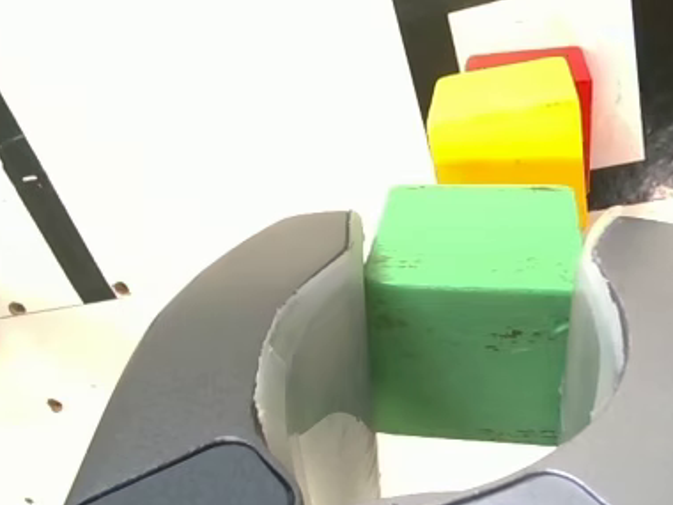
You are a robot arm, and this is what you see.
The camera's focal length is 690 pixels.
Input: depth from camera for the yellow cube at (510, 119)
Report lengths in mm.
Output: Roughly 178 mm.
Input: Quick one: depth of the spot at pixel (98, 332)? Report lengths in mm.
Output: The camera is 361 mm from the spot at pixel (98, 332).
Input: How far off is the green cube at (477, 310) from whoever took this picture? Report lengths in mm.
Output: 108 mm.
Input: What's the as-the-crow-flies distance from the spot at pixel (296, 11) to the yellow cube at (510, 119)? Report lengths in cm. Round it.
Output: 11 cm or so.
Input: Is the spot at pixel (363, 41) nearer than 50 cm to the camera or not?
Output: Yes.
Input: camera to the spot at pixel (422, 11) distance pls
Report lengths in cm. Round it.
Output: About 25 cm from the camera.
